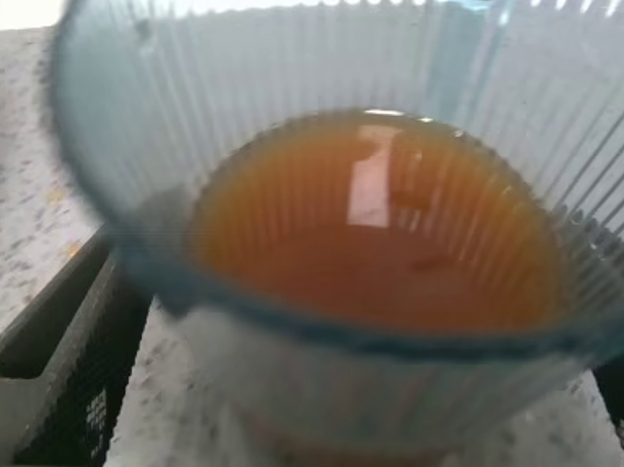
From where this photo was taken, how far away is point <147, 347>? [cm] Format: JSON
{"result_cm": 14.6}
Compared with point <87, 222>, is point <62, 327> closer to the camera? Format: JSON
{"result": true}
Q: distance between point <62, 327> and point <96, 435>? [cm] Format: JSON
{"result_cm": 1.8}
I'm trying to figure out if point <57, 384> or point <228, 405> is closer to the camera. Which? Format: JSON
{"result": "point <57, 384>"}
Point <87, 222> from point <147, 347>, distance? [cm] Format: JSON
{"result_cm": 5.6}
